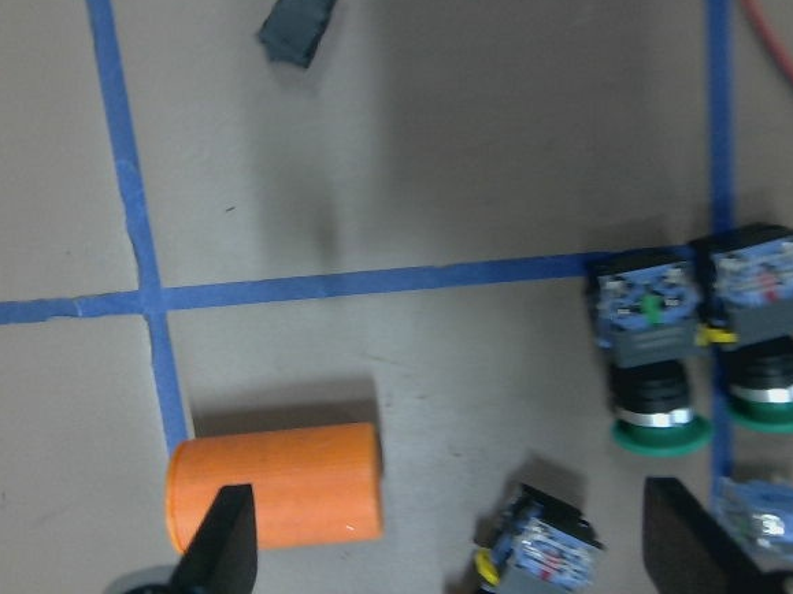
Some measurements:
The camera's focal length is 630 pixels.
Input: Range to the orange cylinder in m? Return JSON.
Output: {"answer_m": 0.245}
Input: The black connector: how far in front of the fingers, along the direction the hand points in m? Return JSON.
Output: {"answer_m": 0.090}
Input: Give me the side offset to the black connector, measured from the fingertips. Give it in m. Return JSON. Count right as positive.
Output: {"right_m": -0.051}
